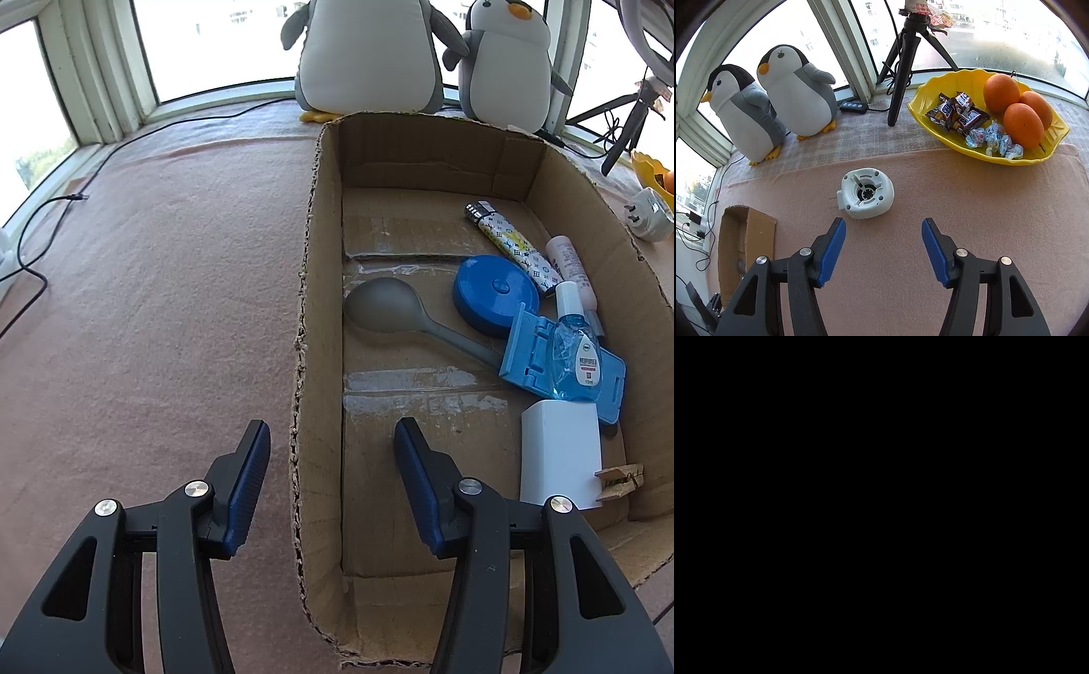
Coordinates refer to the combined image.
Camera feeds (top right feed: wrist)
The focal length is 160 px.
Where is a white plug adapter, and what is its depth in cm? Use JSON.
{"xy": [867, 196], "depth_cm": 19.4}
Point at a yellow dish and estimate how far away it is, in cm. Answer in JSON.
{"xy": [924, 102], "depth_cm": 22.6}
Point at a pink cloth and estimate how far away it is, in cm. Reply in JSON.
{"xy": [934, 206], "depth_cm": 19.1}
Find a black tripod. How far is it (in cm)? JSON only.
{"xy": [903, 64], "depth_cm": 18.7}
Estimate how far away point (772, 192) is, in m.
0.278
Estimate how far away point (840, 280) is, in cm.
17.6
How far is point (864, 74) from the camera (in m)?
0.272
